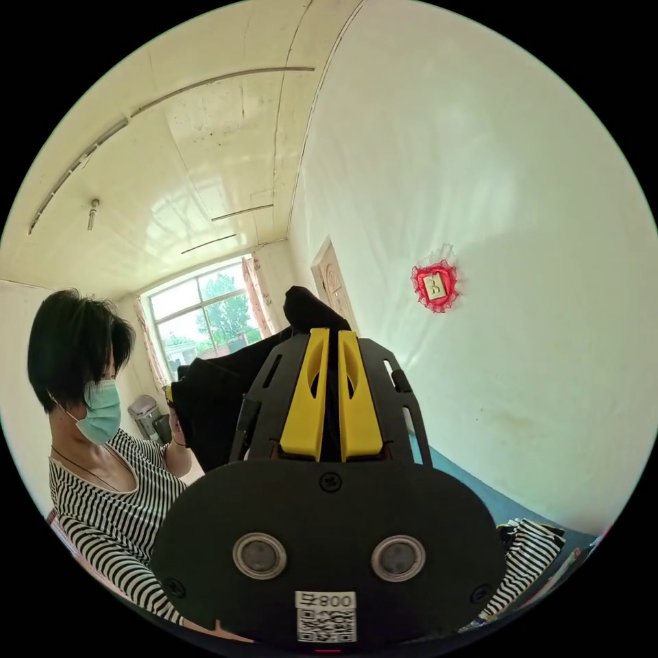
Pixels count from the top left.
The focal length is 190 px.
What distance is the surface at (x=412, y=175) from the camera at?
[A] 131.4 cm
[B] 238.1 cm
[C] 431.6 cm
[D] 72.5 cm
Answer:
[D] 72.5 cm
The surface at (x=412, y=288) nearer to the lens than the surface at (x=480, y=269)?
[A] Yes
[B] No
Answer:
[B] No
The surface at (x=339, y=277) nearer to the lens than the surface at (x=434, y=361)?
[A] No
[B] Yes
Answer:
[A] No
